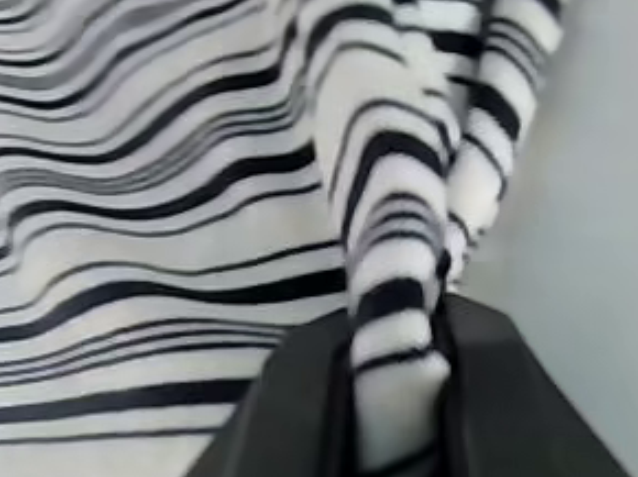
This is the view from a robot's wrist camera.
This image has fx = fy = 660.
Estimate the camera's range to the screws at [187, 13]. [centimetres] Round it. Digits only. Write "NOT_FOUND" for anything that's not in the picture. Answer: NOT_FOUND
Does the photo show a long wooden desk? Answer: no
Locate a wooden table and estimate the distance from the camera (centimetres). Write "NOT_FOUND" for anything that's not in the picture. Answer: NOT_FOUND
